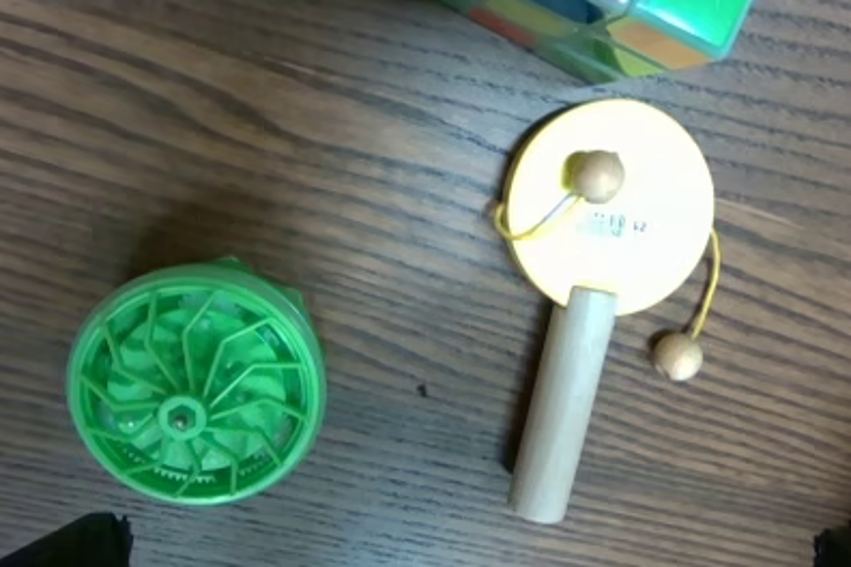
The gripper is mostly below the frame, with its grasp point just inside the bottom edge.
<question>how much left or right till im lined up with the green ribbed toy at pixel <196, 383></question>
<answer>Something like 5.5 cm to the left.</answer>
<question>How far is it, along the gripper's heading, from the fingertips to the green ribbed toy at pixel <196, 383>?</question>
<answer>Something like 4.9 cm.</answer>
